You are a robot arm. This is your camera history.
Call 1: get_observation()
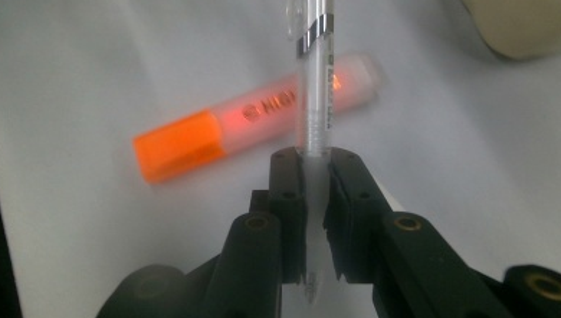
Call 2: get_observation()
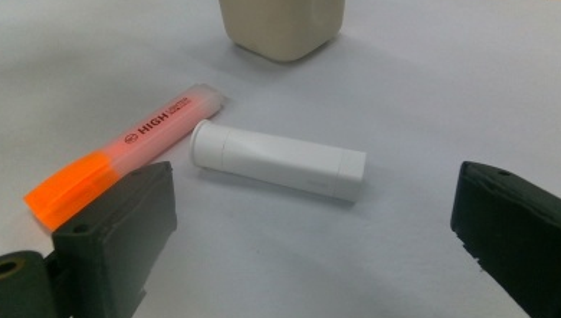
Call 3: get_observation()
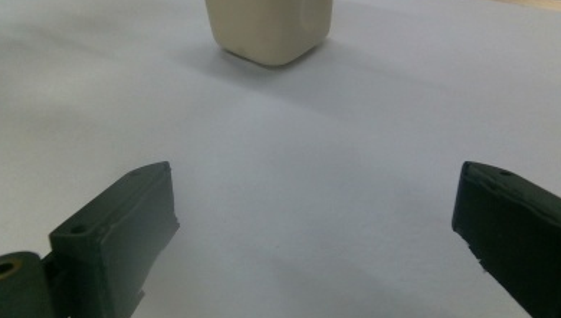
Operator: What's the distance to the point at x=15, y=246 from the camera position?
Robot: 14.6 cm
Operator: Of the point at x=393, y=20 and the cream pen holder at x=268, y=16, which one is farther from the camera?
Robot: The point at x=393, y=20
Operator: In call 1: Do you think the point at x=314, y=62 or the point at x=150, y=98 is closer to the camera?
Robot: The point at x=314, y=62
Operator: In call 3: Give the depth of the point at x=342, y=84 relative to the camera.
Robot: 22.6 cm
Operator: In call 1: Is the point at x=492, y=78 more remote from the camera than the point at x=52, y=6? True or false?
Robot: False
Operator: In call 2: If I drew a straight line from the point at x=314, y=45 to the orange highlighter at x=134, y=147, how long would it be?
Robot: 15.0 cm
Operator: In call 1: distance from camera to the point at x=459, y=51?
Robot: 15.5 cm
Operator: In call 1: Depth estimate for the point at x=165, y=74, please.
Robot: 16.7 cm
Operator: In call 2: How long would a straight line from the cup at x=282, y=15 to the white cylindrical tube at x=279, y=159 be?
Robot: 11.1 cm
